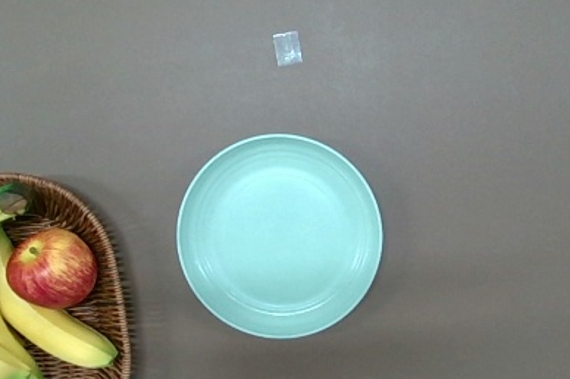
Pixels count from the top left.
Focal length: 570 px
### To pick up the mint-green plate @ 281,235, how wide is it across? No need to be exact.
Somewhere near 0.20 m.

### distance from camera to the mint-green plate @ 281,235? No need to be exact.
0.57 m or so.

